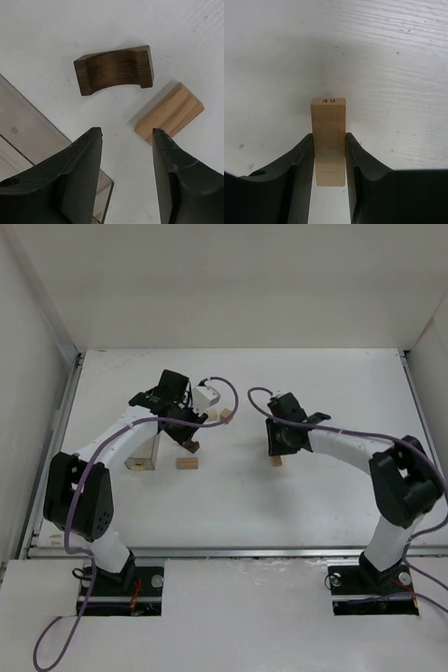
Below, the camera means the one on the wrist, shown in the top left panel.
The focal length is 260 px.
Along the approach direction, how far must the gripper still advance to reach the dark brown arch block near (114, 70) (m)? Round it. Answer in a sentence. The fingertips would draw even with the dark brown arch block near (114, 70) after a forward move of 0.08 metres.
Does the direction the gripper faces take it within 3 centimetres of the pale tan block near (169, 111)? Nope.
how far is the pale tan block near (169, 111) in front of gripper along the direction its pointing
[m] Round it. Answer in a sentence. The approach-axis offset between the TCP and the pale tan block near (169, 111) is 0.06 metres.
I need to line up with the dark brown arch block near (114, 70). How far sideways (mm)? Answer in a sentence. The lateral shift required before the jaws line up with the dark brown arch block near (114, 70) is 11 millimetres to the left.
